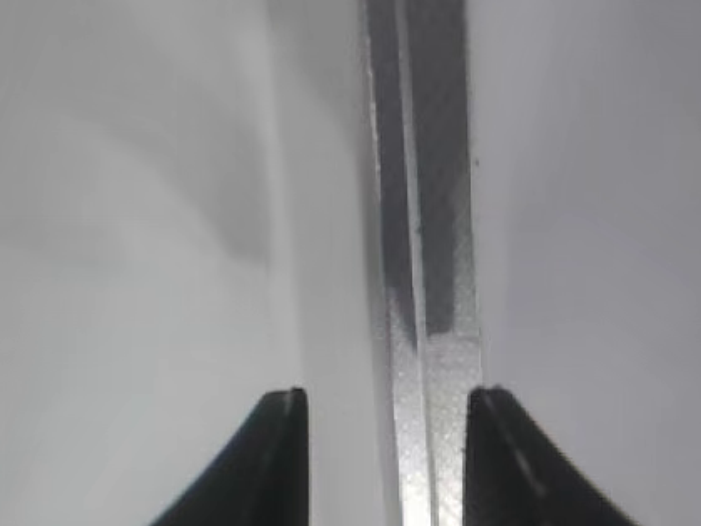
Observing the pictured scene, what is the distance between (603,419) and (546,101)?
0.07 m

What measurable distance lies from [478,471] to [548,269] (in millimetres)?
73

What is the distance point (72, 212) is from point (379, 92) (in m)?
0.07

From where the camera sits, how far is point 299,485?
0.346 feet

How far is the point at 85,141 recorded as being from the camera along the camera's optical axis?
0.17 m

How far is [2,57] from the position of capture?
0.16 meters

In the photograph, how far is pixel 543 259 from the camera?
0.17m

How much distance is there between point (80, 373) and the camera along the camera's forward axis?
17.8 centimetres

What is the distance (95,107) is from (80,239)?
1.07 inches

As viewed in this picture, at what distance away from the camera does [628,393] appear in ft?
0.58

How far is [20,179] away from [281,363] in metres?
0.07

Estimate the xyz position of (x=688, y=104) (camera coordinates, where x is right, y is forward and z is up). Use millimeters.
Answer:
(67, 161, 31)

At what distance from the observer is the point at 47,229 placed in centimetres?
17.0

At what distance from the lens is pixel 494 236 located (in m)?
0.17

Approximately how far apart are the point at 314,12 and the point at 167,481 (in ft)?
0.35

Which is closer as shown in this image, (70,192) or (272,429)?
(272,429)

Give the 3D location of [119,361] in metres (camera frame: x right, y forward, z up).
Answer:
(-0.049, 0.178, -0.021)

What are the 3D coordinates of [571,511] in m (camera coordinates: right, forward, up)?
(0.023, 0.085, -0.025)

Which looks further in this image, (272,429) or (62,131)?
(62,131)

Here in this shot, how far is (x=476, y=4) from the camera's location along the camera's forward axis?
15.5 centimetres
